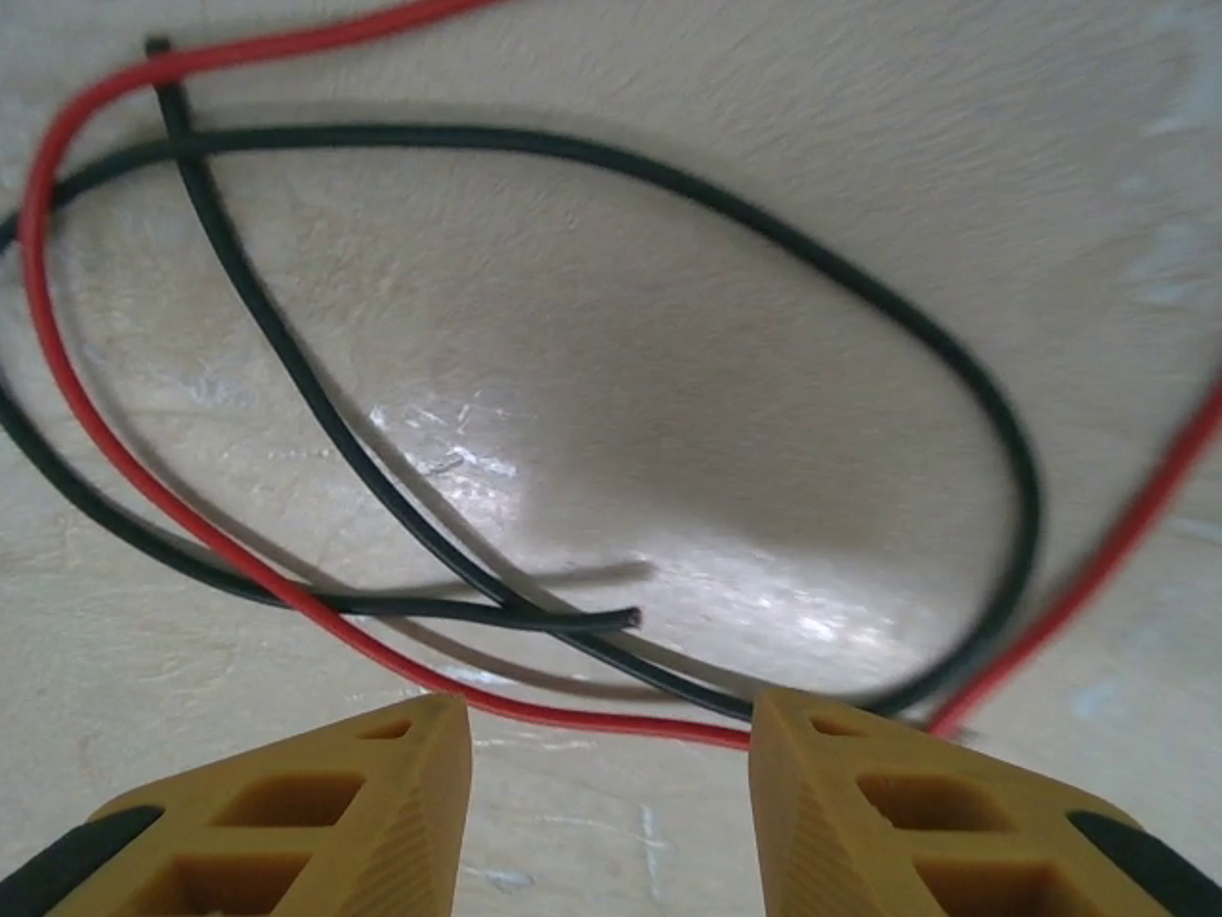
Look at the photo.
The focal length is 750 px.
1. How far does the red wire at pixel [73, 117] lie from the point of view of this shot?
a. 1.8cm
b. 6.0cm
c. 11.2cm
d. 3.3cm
c.
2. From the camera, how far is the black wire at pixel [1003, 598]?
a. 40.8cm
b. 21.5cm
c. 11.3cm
c.
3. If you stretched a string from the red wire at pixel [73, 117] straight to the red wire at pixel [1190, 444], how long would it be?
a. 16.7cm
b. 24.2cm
a.
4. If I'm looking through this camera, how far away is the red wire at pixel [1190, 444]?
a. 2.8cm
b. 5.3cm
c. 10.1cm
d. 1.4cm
c.
